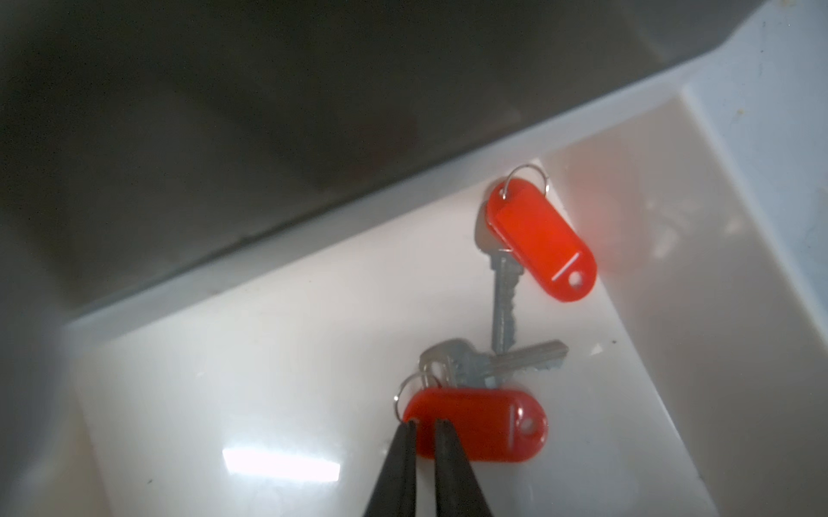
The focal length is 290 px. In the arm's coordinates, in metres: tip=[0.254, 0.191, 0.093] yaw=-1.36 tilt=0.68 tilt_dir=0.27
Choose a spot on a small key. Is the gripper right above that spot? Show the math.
Small key: at (470, 369)
Where the gripper would land: (420, 433)
Gap right in the picture ≈ 0.019 m
Gap up in the picture ≈ 0.017 m
Picture right, in the arm's axes = (cos(yaw), sin(yaw)) = (cos(-1.36), sin(-1.36)) = (0.209, -0.978)
Picture up, in the arm's axes = (-sin(yaw), cos(yaw)) = (0.978, 0.209)
Move = gap right * picture right + gap up * picture up = 0.019 * (0.209, -0.978) + 0.017 * (0.978, 0.209) = (0.021, -0.015) m
Target = tip + move = (0.254, 0.191) + (0.021, -0.015) = (0.275, 0.176) m
Distance to move = sqrt(0.021^2 + (-0.015)^2) = 0.026 m
Lined up (within 0.02 m)? 0.026 >= 0.02, so no
